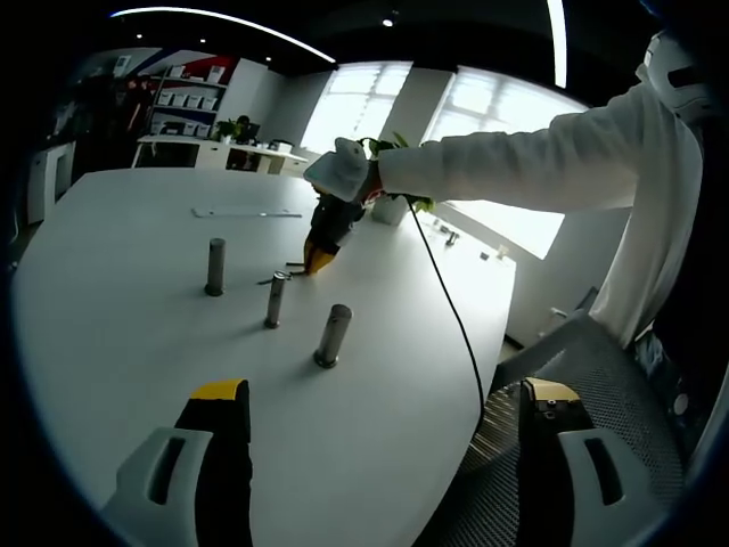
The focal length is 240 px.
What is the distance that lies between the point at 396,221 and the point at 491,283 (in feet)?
1.419

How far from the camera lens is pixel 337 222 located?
32.8cm

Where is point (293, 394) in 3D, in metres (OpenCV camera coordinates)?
(-0.074, 0.099, 0.180)

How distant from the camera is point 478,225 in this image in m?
2.275

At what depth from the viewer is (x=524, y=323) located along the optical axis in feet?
6.933

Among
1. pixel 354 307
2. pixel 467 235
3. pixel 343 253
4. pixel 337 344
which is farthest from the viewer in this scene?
pixel 467 235

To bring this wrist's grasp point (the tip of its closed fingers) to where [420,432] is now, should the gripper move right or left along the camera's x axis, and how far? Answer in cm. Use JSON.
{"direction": "right", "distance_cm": 3.5}

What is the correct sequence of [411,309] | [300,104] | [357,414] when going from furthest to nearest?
[300,104] → [411,309] → [357,414]

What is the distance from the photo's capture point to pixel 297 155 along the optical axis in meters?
3.756

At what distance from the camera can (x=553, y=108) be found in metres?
1.576

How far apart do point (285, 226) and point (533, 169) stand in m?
0.484

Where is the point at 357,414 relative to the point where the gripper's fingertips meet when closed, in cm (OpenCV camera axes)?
(-2.3, 6.1, 7.3)

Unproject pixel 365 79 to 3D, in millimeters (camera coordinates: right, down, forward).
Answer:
(-231, -3160, 2858)

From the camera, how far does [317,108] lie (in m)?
3.407

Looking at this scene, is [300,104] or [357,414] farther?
[300,104]

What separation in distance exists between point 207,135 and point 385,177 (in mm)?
5303

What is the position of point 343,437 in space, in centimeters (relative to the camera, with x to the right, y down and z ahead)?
(-2.9, 12.8, 16.3)

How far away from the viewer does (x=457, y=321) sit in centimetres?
42.4

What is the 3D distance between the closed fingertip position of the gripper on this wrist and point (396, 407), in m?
0.117

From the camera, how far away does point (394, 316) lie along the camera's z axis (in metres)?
0.360

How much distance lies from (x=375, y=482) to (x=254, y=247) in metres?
0.375

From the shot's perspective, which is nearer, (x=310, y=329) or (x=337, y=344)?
(x=337, y=344)

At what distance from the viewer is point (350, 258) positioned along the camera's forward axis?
48.9 cm

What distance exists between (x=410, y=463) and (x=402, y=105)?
332.3 cm

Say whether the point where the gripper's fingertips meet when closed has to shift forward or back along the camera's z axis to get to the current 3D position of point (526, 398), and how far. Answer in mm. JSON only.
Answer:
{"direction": "back", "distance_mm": 28}

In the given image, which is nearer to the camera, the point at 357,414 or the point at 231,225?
the point at 357,414

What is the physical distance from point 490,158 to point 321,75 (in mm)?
4981
